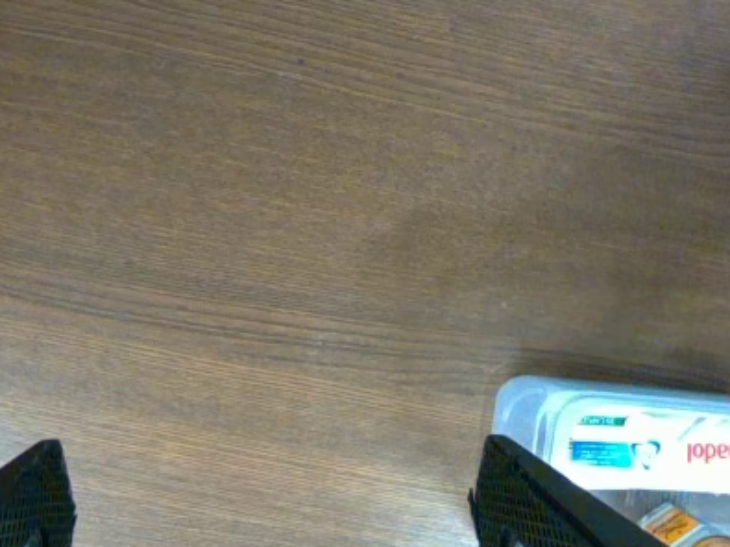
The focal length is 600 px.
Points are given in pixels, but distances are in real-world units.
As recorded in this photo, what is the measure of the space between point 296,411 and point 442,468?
9.8 cm

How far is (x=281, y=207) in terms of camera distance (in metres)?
0.369

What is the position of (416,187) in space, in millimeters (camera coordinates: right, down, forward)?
(31, -54, 383)

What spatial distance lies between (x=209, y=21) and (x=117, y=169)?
10.9cm

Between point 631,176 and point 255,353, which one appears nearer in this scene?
point 255,353

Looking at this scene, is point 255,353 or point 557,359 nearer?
point 255,353

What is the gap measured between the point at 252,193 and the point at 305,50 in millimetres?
96

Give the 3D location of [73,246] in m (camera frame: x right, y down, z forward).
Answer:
(-0.179, -0.016, 0.348)

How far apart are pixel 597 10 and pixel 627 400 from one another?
244mm

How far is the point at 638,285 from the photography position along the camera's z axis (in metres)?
0.408

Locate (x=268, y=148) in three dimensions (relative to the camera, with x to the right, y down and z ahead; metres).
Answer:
(-0.060, -0.078, 0.367)

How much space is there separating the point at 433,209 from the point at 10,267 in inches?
10.43

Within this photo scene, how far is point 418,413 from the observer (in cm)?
38.5

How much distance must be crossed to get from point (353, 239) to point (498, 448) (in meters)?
0.288

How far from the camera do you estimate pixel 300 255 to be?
371 mm

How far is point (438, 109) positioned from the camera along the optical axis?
1.264ft

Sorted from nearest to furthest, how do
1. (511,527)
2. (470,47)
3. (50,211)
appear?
(511,527) < (50,211) < (470,47)

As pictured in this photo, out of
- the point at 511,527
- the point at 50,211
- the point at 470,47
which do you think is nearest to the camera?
the point at 511,527

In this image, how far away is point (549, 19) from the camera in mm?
397

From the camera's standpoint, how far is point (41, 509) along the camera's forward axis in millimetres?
79

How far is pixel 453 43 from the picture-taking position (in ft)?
1.268

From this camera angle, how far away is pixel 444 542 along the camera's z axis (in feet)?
1.276
